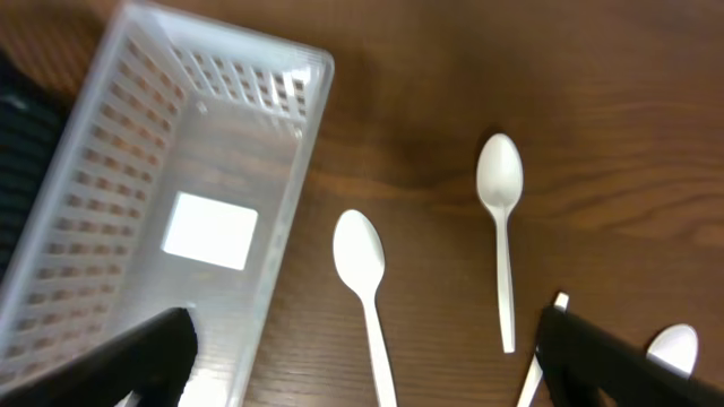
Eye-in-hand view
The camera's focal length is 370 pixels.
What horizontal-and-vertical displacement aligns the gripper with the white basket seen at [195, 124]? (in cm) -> left 12.8 / up 0.8
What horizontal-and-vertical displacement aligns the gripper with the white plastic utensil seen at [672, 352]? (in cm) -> right 24.9 / down 15.8
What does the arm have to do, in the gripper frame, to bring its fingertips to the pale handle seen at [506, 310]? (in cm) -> right 11.4 / down 12.4 / forward 15.3
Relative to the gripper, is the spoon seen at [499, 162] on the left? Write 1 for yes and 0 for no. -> 0
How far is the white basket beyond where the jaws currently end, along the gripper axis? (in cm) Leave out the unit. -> 20.9
